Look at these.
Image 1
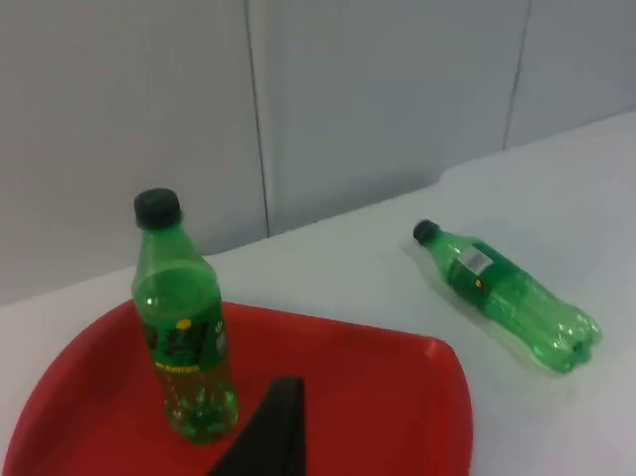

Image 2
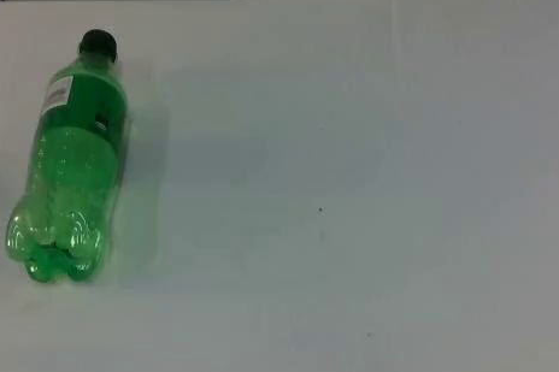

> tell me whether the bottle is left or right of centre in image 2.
left
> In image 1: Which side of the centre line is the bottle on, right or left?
right
